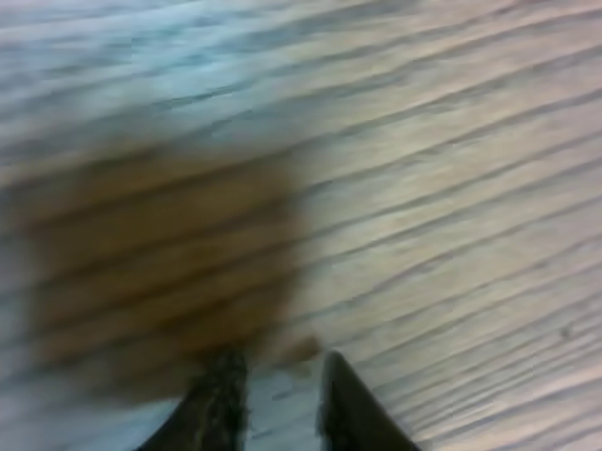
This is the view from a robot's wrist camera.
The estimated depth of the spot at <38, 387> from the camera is 3in.
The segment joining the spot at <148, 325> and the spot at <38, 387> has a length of 1in.
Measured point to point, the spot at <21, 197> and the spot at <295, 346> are 3in apart.
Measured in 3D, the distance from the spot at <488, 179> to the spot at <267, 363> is 3in.
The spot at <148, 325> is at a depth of 4in.
